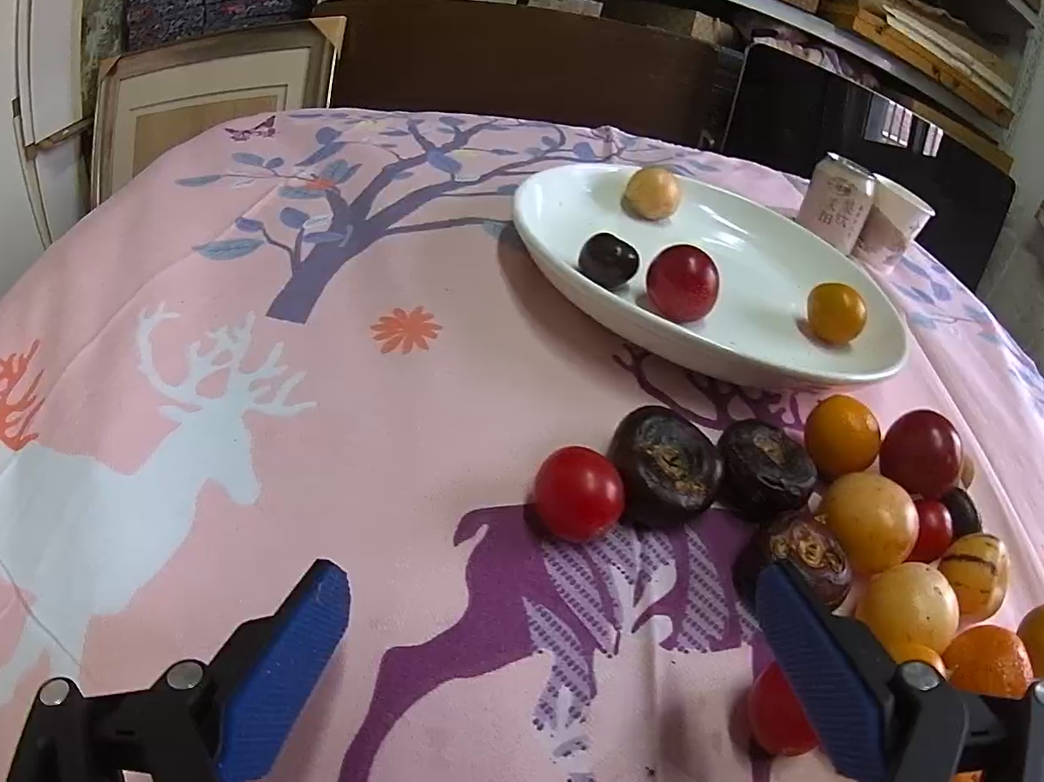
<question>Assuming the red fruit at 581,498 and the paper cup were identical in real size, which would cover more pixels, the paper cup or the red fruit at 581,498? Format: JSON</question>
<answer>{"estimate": "the red fruit"}</answer>
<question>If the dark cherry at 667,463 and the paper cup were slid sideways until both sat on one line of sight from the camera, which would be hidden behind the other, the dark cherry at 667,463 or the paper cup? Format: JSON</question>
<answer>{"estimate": "the paper cup"}</answer>
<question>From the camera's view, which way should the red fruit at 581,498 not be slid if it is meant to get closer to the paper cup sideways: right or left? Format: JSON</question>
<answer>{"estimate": "left"}</answer>
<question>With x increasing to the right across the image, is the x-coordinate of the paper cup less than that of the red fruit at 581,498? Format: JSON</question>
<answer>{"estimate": "no"}</answer>
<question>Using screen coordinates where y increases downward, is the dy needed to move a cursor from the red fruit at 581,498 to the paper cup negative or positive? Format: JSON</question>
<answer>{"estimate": "negative"}</answer>
